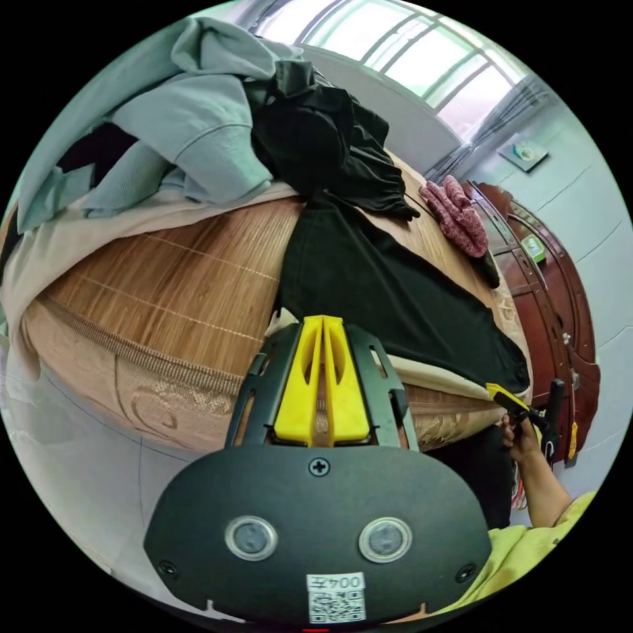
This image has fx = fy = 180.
### depth of the spot at (173, 440)
Somewhere near 18.8 cm.

### Looking at this photo, is the spot at (173, 219) or the spot at (466, 421) farther from where the picture was taken?
The spot at (466, 421).

### is the camera less than 38 cm away from the spot at (250, 195)
Reply YES or NO.
YES

### Work out how far the spot at (316, 481) is from the camera's viewpoint.
It's roughly 4.2 cm from the lens.

### Distance from camera: which is greater, the spot at (459, 339) or the spot at (228, 283)?
The spot at (459, 339) lies farther out.

